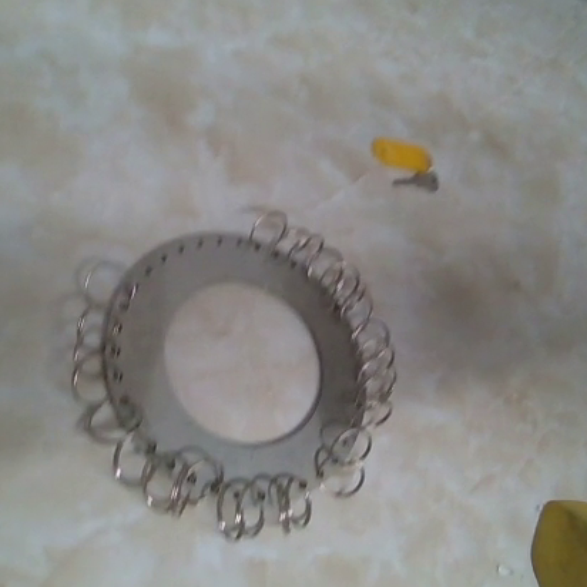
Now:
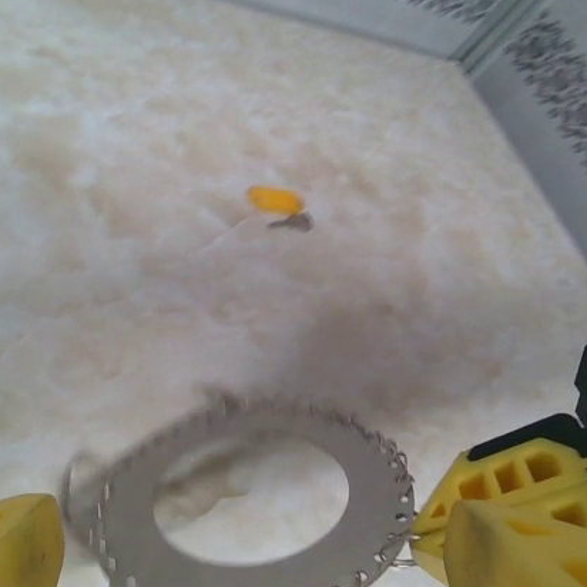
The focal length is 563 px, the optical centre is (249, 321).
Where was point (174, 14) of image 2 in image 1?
out of view
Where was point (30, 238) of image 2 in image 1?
[145, 179]
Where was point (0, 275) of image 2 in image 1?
[113, 217]
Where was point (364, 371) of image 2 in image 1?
[484, 352]
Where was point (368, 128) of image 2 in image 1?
[506, 80]
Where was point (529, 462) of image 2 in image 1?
moved
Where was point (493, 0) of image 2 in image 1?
out of view
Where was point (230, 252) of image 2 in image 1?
[349, 210]
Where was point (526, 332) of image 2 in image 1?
out of view
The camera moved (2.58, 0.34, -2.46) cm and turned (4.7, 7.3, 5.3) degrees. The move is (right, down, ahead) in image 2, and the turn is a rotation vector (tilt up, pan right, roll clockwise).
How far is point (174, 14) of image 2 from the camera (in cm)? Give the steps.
In image 1: out of view, so can't triangulate
Depth by eye ≈ 48.9 cm
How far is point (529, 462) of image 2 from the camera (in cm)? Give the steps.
In image 1: it moved, so can't triangulate
Depth by eye ≈ 18.8 cm
